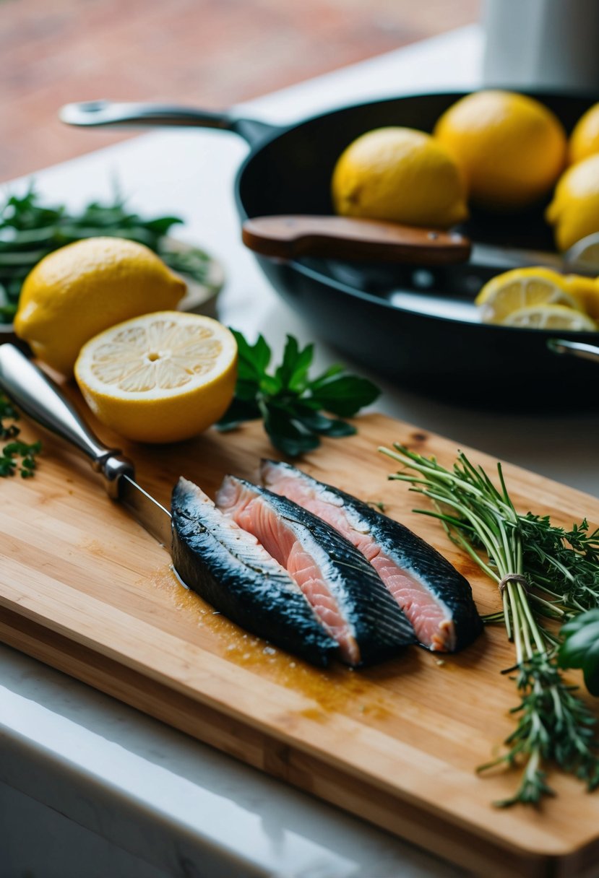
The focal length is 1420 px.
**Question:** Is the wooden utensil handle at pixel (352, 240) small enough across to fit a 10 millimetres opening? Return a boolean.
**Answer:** false

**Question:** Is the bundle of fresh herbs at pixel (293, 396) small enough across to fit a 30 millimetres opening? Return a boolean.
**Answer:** false

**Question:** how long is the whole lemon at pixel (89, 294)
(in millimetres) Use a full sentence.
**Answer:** Along its longest axis, the whole lemon at pixel (89, 294) measures 79 millimetres.

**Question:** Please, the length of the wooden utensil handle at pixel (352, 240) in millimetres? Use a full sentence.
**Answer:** Along its longest axis, the wooden utensil handle at pixel (352, 240) measures 122 millimetres.

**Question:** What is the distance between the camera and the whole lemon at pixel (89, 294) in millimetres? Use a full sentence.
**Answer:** From the lens, the whole lemon at pixel (89, 294) is about 686 millimetres away.

